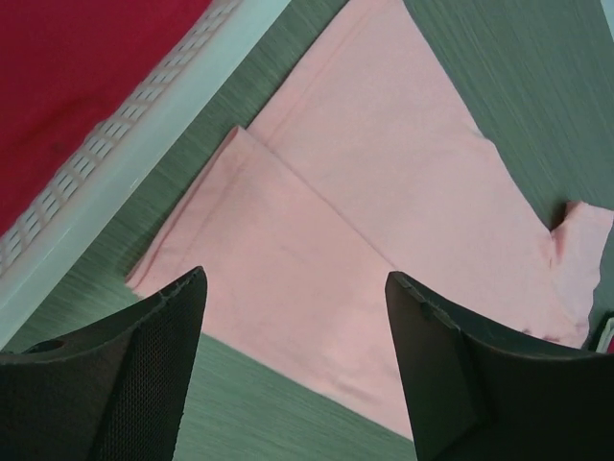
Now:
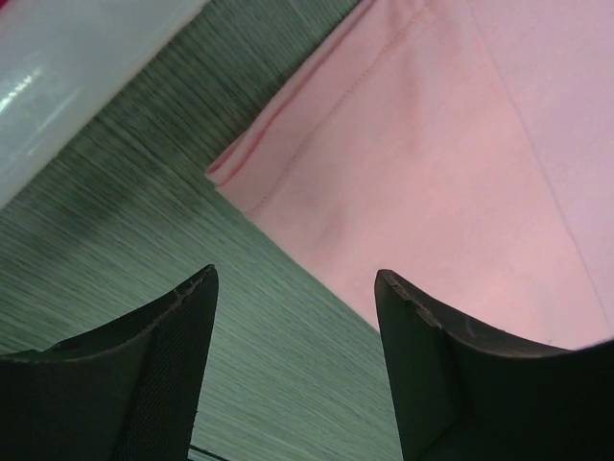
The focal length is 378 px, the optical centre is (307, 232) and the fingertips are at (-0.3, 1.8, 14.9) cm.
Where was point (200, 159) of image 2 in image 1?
[118, 274]
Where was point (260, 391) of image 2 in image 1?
[194, 440]
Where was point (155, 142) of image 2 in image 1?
[87, 269]
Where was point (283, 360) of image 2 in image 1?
[205, 409]
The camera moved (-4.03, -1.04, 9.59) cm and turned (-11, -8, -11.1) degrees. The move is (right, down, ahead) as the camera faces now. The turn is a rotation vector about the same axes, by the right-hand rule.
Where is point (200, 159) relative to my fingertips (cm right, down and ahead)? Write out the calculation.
Same point in image 1: (118, 274)
Lens distortion: small, but there's too little parallax to triangulate reliably
Estimated depth ≈ 16.0 cm
Right of the camera = (x - centre x) × depth / focal length = (200 - 307) × 16.0 / 378 = -4.5 cm
Down from the camera = (y - centre y) × depth / focal length = (159 - 232) × 16.0 / 378 = -3.1 cm
From the fingertips = (right, down, depth) - fingertips = (-4.5, -3.1, 16.0) - (-0.3, 1.8, 14.9) = (-4.2, -4.9, 1.1) cm
Between the fingers? no
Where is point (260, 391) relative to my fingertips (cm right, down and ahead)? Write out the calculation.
Same point in image 1: (194, 440)
Lens distortion: small
Without the rotation = (194, 440) rotated by (11, 8, 11.1) degrees = (229, 331)
Shift in y = 331 - 391 = -60 px
Pixels from centre = 331 - 232 = 99 px
Depth = (focal length × move down - pixels from centre × move ahead) / shift = (378 × (-1.04) - 99 × 9.59) / (-60) = (-393.12 - 949.41) / (-60) = -1342.53 / (-60) = 22.4 cm
Right of the camera = (x - centre x) × depth / focal length = (260 - 307) × 22.4 / 378 = -2.8 cm
Down from the camera = (y - centre y) × depth / focal length = (391 - 232) × 22.4 / 378 = 9.4 cm
From the fingertips = (right, down, depth) - fingertips = (-2.8, 9.4, 22.4) - (-0.3, 1.8, 14.9) = (-2.5, 7.6, 7.5) cm
Between the fingers? no
